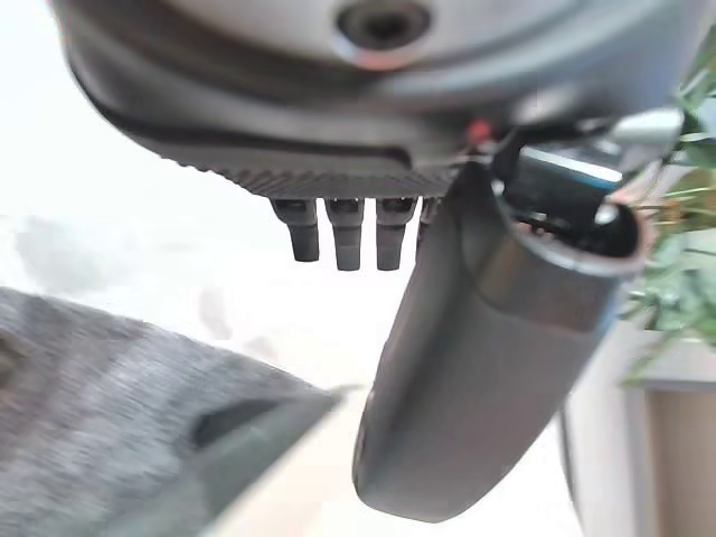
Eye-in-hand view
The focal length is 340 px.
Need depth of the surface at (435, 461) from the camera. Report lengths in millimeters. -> Estimated at 71 mm.
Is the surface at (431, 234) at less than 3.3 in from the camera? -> yes
